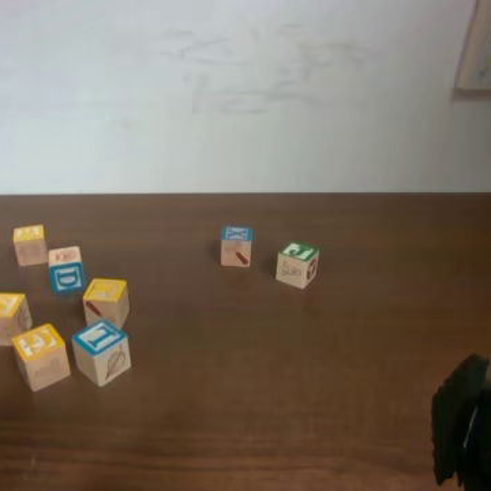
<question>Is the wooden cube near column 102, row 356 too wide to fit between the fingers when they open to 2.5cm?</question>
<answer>yes</answer>
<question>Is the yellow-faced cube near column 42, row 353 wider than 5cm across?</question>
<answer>no</answer>
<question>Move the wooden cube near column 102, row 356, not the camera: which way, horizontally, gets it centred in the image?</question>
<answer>right</answer>
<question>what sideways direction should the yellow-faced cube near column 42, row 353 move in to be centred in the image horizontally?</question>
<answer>right</answer>
